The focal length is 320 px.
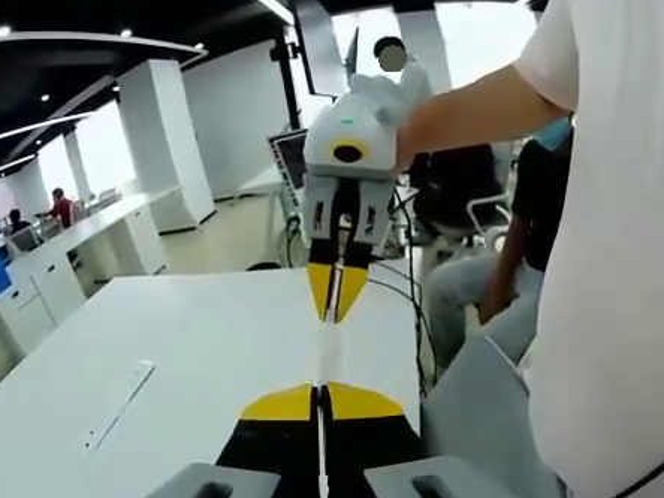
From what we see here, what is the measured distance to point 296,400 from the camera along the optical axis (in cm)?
9.3

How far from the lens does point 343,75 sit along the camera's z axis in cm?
97.0

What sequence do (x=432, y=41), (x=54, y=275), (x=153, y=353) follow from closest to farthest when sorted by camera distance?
(x=153, y=353), (x=54, y=275), (x=432, y=41)

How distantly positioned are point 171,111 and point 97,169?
7.282 feet

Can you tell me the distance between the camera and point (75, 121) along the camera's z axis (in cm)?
418.4

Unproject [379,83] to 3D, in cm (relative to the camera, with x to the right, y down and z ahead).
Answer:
(4.0, -13.3, 22.9)

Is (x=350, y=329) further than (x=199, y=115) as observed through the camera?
No

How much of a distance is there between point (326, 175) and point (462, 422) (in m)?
0.348

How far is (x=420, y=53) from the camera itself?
12.158 feet

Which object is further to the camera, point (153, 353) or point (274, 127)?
point (274, 127)

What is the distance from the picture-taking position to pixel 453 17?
3.360 meters

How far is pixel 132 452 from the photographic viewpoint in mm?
396

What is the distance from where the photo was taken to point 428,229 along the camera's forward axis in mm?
2398

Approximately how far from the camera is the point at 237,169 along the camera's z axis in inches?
190.40

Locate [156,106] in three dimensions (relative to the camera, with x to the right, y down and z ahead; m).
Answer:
(-2.375, -1.923, 3.504)

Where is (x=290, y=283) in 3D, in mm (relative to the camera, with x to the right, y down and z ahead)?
(-115, 97, 882)

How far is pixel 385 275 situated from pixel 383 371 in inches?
13.20

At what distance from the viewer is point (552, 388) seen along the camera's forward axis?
0.651ft

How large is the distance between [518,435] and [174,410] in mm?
569

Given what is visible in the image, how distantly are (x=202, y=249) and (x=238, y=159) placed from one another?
6.417ft

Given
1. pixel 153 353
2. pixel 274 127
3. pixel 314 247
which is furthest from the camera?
pixel 274 127

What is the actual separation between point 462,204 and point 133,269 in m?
3.103

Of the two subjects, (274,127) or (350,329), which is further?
(274,127)
